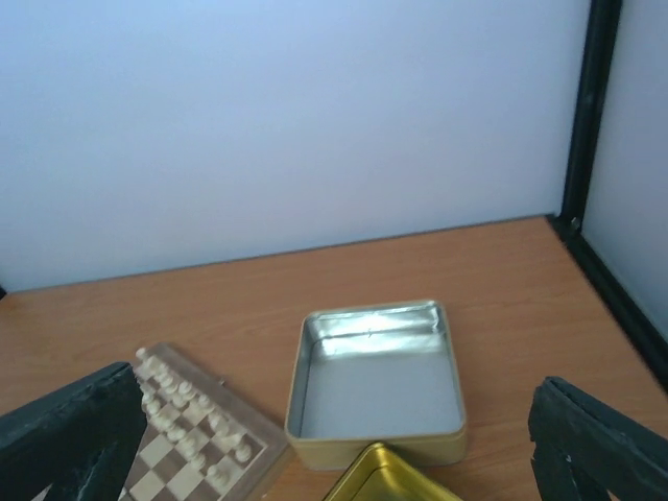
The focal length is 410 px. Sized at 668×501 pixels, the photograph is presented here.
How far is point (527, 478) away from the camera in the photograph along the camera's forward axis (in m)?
0.079

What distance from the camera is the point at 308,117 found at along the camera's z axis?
65.1cm

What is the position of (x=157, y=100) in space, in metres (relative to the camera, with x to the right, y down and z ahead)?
(-0.280, -0.234, 0.643)

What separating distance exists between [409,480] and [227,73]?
1.918ft

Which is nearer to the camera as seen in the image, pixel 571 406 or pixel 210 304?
pixel 571 406

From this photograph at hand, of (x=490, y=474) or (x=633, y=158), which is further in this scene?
(x=633, y=158)

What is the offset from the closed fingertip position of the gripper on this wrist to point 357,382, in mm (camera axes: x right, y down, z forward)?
(28, 135, 414)

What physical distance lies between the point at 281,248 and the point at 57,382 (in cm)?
42.5

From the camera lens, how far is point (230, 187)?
2.402 feet

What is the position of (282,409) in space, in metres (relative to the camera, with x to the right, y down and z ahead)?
(-0.063, 0.198, 0.502)

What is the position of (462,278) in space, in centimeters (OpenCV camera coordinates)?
(19.7, 4.5, 62.3)

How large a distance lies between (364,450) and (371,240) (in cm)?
44.9

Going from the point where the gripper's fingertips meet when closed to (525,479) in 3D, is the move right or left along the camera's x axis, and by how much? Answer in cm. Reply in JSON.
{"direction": "right", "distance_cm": 3.6}

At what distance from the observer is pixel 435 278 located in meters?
0.637

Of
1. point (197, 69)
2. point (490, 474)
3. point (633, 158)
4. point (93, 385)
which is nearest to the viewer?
point (93, 385)

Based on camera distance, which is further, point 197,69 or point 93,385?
point 197,69

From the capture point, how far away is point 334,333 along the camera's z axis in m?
0.561

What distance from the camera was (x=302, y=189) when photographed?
28.73 inches

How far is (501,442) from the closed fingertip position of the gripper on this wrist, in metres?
0.397

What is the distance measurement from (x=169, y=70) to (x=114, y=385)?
2.131ft

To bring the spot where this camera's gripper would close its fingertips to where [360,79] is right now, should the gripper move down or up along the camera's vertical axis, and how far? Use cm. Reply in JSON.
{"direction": "up", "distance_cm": 28.7}

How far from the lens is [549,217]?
0.714 metres

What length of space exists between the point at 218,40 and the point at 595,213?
64.6 centimetres

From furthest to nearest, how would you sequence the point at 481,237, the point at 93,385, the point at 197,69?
1. the point at 481,237
2. the point at 197,69
3. the point at 93,385

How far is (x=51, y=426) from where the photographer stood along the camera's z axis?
0.061 metres

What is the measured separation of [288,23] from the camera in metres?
0.572

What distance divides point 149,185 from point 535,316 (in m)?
0.664
